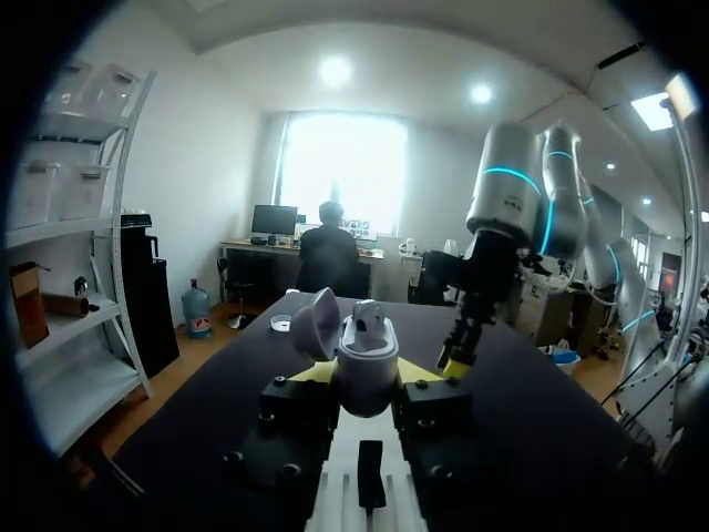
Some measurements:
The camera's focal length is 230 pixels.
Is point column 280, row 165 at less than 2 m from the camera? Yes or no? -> no
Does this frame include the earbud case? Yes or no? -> yes
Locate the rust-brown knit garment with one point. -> I don't see any rust-brown knit garment in this image.
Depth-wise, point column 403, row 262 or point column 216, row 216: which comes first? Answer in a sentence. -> It's point column 216, row 216.
